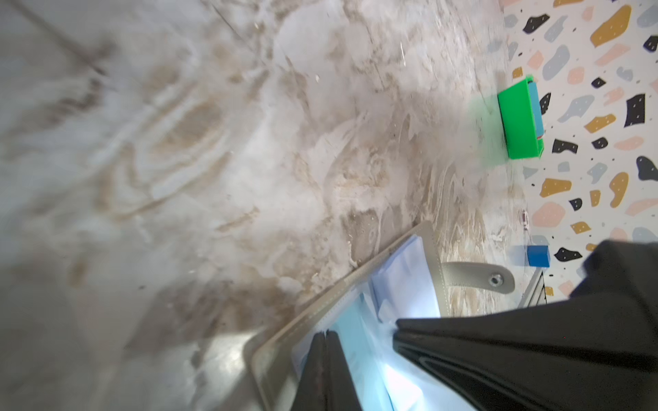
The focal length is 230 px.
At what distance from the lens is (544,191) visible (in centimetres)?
54.9

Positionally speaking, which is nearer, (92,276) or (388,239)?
(92,276)

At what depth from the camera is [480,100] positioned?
0.33 m

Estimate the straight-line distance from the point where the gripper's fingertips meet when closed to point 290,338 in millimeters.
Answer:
18

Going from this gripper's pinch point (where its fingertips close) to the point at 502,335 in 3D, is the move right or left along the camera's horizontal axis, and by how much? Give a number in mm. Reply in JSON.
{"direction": "right", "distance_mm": 67}

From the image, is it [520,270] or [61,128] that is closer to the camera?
[61,128]

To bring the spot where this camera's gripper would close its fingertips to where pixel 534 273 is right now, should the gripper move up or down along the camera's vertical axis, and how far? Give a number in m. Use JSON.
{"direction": "down", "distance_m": 0.065}

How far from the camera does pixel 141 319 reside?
72 mm

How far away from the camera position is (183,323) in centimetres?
7.8

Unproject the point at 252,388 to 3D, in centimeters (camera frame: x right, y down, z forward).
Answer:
(-2.9, 6.4, 9.2)

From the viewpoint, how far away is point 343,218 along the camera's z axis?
131 mm

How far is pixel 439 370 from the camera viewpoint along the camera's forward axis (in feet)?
0.33

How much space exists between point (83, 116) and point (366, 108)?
0.14 m

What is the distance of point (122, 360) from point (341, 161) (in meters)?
0.12

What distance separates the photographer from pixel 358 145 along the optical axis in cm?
14.6

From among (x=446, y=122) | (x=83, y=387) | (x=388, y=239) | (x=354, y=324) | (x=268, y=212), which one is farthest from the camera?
(x=446, y=122)

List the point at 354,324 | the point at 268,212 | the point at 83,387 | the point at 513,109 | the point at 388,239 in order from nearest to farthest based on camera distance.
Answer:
the point at 83,387 → the point at 268,212 → the point at 354,324 → the point at 388,239 → the point at 513,109

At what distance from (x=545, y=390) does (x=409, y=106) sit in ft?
0.60

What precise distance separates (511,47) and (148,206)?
0.79 meters

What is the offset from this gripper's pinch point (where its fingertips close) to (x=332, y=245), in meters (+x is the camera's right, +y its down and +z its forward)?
(0.005, -0.036, 0.030)

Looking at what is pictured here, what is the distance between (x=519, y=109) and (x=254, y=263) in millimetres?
494

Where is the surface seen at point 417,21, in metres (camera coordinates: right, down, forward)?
(0.087, -0.170, 0.216)

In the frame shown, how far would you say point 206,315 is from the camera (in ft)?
0.27

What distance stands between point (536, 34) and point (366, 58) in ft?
2.11

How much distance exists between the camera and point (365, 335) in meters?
0.13

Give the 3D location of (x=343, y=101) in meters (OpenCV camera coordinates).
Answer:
(0.011, -0.064, 0.139)

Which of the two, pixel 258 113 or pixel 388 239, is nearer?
pixel 258 113
